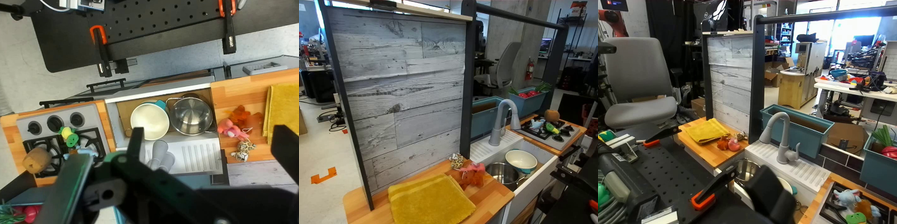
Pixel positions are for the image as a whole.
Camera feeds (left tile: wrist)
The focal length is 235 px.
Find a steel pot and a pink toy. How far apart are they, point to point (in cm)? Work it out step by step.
Steel pot: pixel (191, 116), depth ≈ 74.2 cm
Pink toy: pixel (232, 129), depth ≈ 62.6 cm
Difference in the image plane ≈ 10.1 cm
Depth difference = 74.2 - 62.6 = 11.6 cm
Straight-line distance = √(difference in the image plane² + depth difference²) = √(10.1² + 11.6²) = 15.4 cm
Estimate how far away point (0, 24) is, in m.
1.337
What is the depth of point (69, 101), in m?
0.813
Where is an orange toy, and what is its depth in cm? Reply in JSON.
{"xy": [239, 117], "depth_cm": 63.2}
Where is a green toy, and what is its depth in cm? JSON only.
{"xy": [69, 137], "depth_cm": 71.1}
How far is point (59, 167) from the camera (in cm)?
78.1
